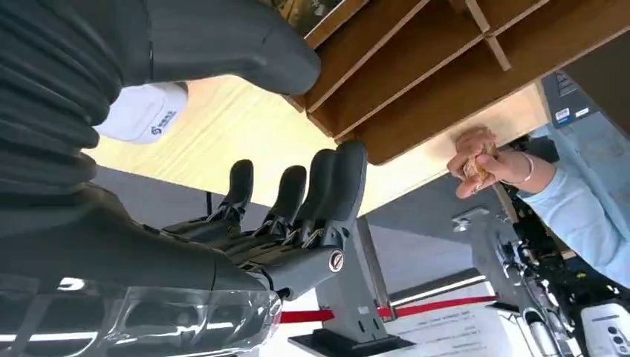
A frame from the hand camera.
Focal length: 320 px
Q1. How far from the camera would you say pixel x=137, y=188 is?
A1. 1647 mm

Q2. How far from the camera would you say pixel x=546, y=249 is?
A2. 1759 mm

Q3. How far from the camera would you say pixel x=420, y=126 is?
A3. 199 mm

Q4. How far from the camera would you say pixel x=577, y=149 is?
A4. 723 mm

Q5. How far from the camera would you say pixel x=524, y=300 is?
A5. 1754 mm

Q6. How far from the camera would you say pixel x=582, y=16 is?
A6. 155 mm

